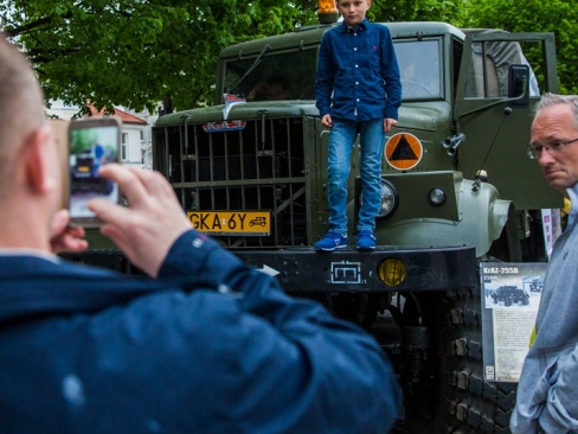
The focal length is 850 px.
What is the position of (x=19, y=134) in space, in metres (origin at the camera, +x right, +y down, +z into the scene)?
(-0.34, -0.10, 1.04)

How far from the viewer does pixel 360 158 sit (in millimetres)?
5311

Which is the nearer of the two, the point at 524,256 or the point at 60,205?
the point at 60,205

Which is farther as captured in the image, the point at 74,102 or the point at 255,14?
the point at 74,102

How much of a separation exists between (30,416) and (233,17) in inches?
343

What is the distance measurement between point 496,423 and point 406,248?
1.06 m

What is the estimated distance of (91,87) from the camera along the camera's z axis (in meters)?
10.1

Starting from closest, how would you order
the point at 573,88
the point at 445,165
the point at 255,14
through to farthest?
the point at 445,165 < the point at 255,14 < the point at 573,88

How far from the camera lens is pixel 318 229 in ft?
18.0

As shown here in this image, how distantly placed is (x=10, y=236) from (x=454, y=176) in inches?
175

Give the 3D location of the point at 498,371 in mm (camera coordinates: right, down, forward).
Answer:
(900, 664, 3812)

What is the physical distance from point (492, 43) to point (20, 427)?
625 centimetres

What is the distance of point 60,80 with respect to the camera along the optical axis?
1043 centimetres

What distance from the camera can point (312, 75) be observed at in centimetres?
668

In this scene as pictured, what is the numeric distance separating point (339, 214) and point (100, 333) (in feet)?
13.6

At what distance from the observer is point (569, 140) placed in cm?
270

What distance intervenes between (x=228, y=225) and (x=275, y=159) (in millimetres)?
549

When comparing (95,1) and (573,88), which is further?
(573,88)

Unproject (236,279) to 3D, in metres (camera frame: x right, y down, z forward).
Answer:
(-0.07, 0.09, 1.18)

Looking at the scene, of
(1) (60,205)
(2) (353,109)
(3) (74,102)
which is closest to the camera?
(1) (60,205)

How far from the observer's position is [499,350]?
385 centimetres

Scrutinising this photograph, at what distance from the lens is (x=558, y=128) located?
8.91 ft

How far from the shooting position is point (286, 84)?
685cm
